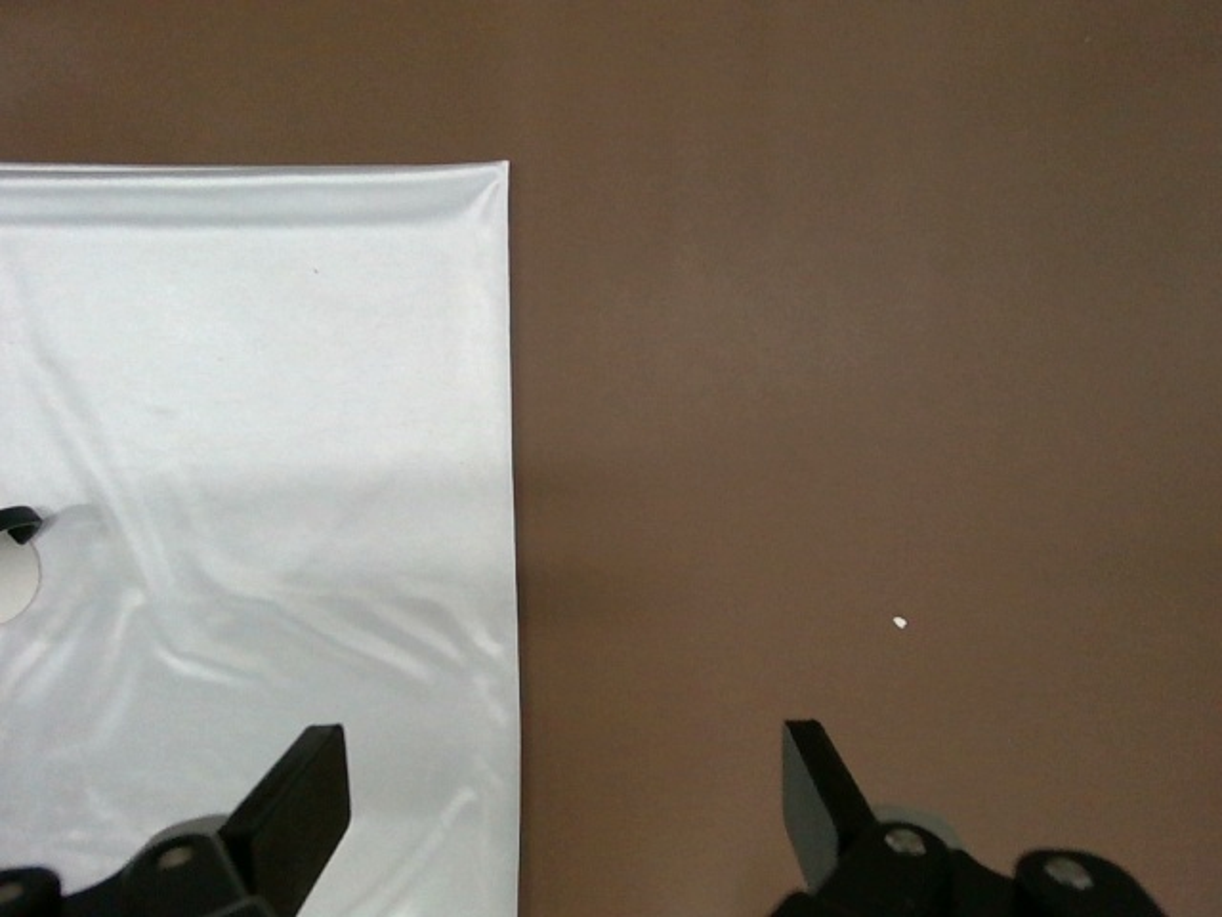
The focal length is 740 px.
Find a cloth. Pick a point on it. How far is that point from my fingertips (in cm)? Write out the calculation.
Where the fingertips would meet: at (567, 730), depth ≈ 16.4 cm
Cloth: at (256, 358), depth ≈ 56.9 cm
Forward = object depth - fingertip depth = 56.9 - 16.4 = 40.5 cm
Right of the fingertips ≈ -26.7 cm
Down from the fingertips ≈ -14.0 cm
Straight-line distance = sqrt(forward^2 + right^2 + down^2) = sqrt(40.5^2 + (-26.7)^2 + (-14.0)^2) = 50.5 cm
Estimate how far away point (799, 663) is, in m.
0.588
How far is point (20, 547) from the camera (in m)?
0.572
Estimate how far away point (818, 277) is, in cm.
56.0
